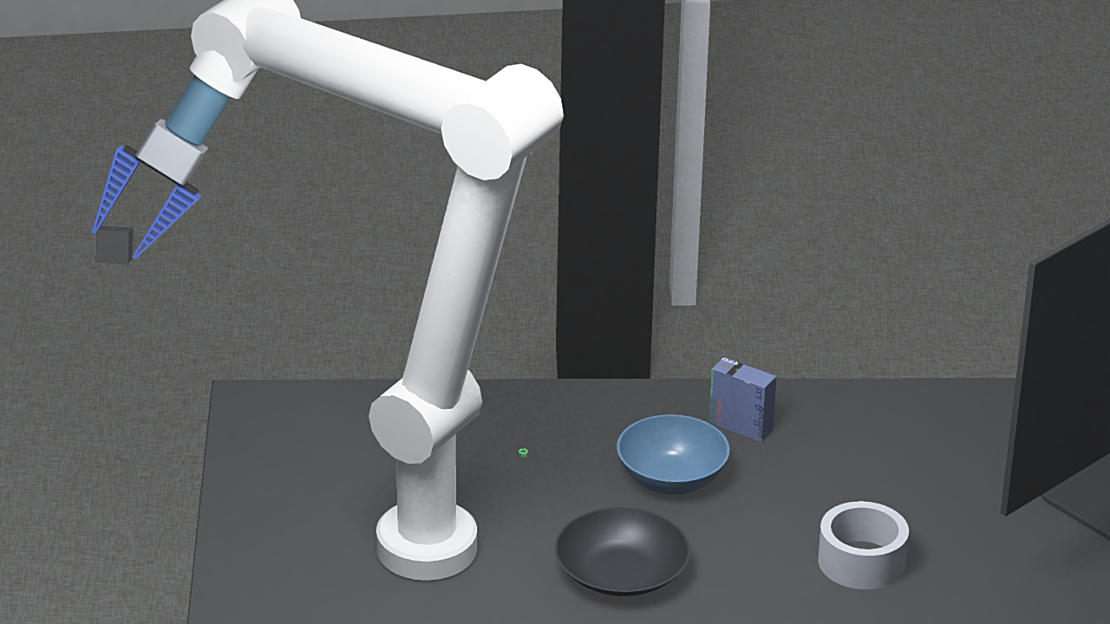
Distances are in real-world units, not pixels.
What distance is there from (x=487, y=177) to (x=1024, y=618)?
81.6 cm

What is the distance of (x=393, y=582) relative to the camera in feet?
12.038

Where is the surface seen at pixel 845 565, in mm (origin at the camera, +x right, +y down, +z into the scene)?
(322, 282, 3661)

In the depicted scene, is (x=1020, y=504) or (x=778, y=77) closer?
(x=1020, y=504)

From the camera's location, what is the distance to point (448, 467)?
362.5 cm

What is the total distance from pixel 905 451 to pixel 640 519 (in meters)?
0.360

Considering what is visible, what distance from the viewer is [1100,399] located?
365.5cm

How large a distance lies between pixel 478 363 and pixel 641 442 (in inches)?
60.52

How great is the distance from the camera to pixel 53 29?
6.242 m

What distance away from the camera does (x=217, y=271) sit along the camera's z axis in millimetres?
5587

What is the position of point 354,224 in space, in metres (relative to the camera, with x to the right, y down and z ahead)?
(-0.348, -0.151, 5.715)

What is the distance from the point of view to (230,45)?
3.687m

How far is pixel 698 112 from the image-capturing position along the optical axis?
5.308m

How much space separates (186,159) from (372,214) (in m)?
2.019

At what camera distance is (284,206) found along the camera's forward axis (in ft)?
18.899

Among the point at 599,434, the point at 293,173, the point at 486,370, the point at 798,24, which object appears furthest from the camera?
the point at 798,24

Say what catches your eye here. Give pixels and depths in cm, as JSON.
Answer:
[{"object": "box", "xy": [742, 399], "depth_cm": 388.0}]

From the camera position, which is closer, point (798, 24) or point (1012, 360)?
point (1012, 360)
